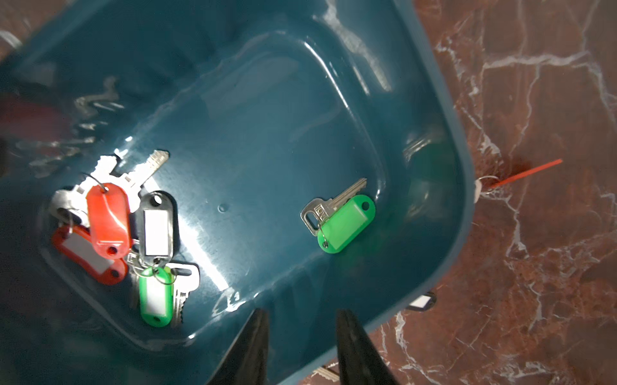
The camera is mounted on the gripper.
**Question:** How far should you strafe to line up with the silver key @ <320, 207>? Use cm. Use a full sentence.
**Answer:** The lateral offset of the silver key @ <320, 207> from the gripper fingertips is 1.2 centimetres right.

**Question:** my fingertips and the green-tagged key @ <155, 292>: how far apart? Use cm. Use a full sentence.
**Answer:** The green-tagged key @ <155, 292> lies roughly 12.2 centimetres from the fingertips.

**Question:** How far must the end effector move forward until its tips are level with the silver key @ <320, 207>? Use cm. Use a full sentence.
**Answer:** The fingertips would draw even with the silver key @ <320, 207> after a forward move of 7.3 centimetres.

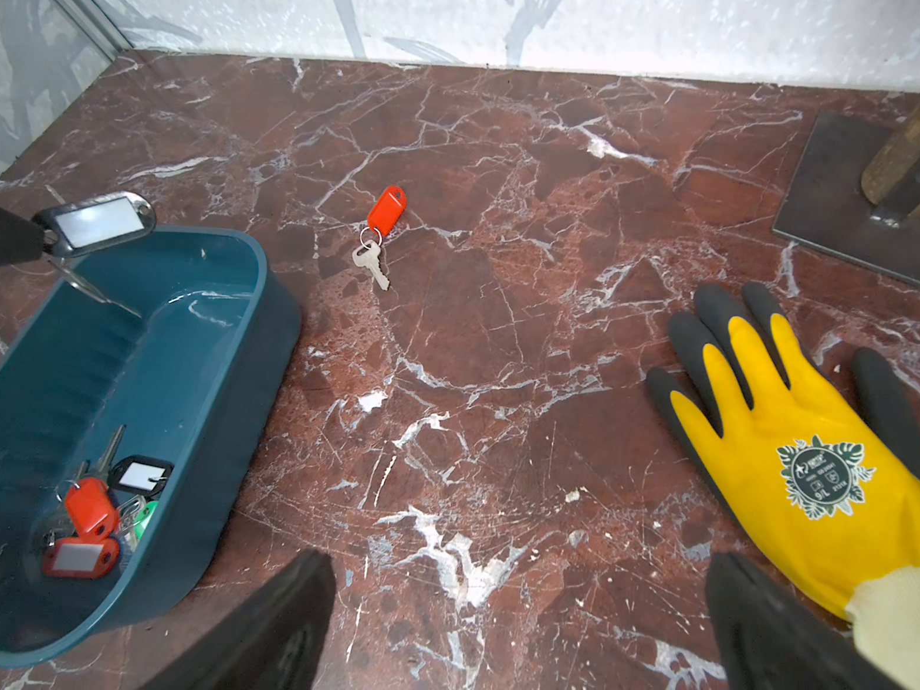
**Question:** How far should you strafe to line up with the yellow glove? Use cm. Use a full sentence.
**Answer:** The lateral offset of the yellow glove from the gripper fingertips is 17.1 centimetres right.

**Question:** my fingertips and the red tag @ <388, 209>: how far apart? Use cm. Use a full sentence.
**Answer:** The red tag @ <388, 209> lies roughly 32.8 centimetres from the fingertips.

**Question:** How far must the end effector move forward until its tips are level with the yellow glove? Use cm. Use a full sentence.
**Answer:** The fingertips would draw even with the yellow glove after a forward move of 9.0 centimetres.

